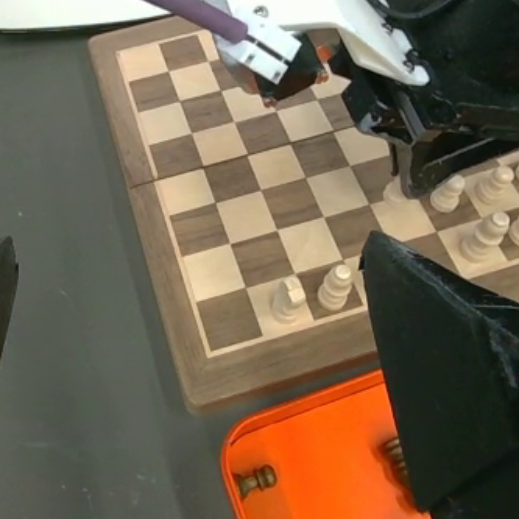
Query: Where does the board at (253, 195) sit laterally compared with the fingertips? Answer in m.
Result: 0.042 m right to line up with the board at (253, 195).
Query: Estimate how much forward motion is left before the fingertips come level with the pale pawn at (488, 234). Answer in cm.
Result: That'd be 10.8 cm.
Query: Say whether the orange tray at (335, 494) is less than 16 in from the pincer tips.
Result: Yes.
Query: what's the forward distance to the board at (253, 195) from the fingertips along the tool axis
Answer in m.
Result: 0.159 m more.
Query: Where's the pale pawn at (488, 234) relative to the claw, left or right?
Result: It's right for the pale pawn at (488, 234).
